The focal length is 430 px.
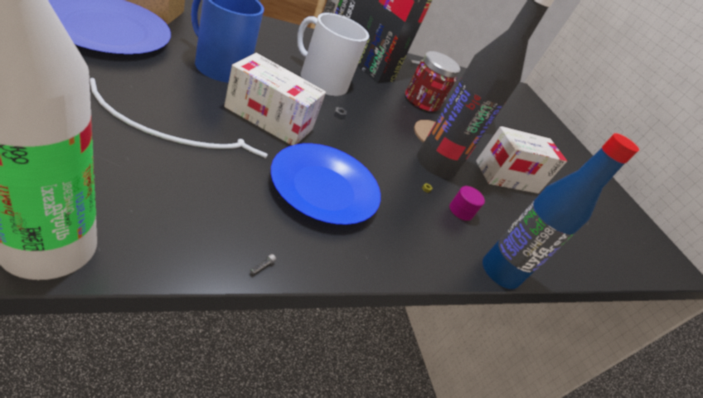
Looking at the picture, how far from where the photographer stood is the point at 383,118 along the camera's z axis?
78.4 centimetres

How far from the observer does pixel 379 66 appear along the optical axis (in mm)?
865

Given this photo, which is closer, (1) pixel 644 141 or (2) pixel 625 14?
(1) pixel 644 141

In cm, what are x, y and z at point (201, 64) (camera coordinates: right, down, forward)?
(-23.5, -21.1, 67.4)

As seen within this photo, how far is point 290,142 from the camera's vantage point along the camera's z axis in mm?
628

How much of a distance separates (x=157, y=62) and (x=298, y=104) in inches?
9.79

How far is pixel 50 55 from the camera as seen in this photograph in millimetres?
260

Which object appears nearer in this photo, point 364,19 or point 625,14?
point 364,19

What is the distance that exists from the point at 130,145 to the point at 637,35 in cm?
103.5

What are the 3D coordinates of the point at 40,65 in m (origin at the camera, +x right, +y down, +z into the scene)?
(-0.186, -0.080, 0.257)

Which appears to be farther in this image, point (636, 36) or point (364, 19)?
point (636, 36)

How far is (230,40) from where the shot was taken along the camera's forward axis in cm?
63.9

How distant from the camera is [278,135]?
630mm

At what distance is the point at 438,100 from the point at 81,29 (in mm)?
614

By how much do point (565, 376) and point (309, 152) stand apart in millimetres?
869

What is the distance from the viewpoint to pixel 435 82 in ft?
2.688

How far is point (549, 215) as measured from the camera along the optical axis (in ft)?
1.638
